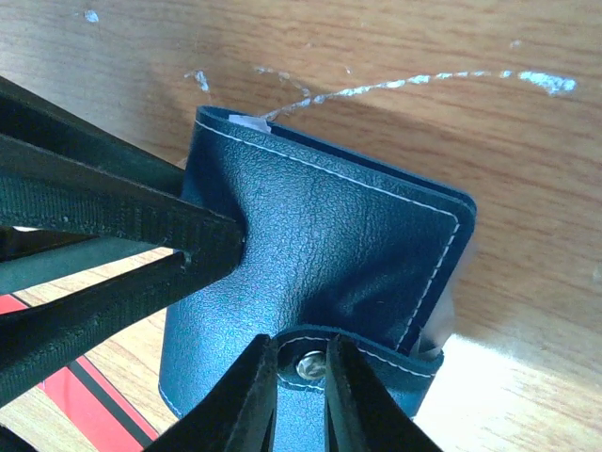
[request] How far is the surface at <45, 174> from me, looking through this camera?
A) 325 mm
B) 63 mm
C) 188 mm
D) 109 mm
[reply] B
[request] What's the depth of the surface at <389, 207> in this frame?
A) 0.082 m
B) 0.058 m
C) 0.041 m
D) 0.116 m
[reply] A
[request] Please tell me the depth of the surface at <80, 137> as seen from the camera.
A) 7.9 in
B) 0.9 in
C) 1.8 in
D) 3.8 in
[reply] D
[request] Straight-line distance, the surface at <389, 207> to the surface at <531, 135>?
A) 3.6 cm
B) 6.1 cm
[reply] A
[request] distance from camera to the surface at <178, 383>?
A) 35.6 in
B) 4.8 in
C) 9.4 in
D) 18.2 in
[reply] B
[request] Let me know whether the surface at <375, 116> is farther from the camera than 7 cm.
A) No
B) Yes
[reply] B
